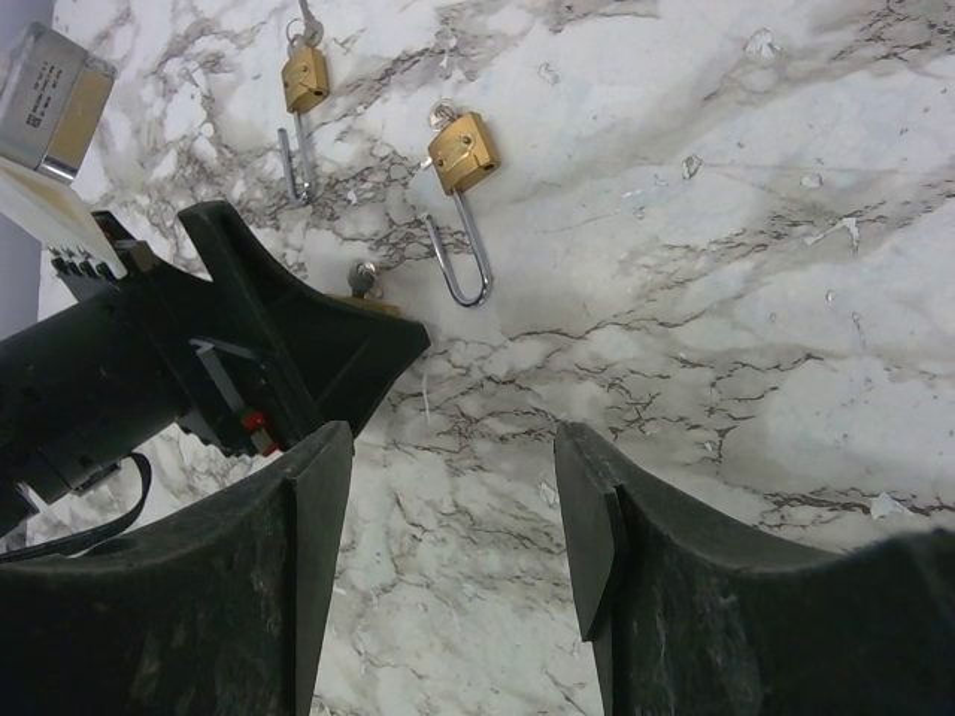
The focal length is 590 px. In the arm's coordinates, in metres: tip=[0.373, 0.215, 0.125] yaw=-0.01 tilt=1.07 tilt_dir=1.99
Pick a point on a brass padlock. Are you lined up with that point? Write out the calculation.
Brass padlock: at (463, 152)
Going straight down, the gripper lands at: (620, 414)
Error right in the picture ≈ -0.064 m
Error up in the picture ≈ 0.116 m
Picture right, in the arm's axes = (cos(yaw), sin(yaw)) = (cos(-0.01), sin(-0.01)) = (1.000, -0.010)
Picture up, in the arm's axes = (-sin(yaw), cos(yaw)) = (0.010, 1.000)
Move = error right × picture right + error up × picture up = -0.064 × (1.000, -0.010) + 0.116 × (0.010, 1.000) = (-0.063, 0.117) m
Target = tip + move = (0.373, 0.215) + (-0.063, 0.117) = (0.310, 0.332) m
Distance to move = √((-0.063)² + 0.117²) = 0.133 m
Lined up (within 0.02 m)? 0.133 ≥ 0.02, so no
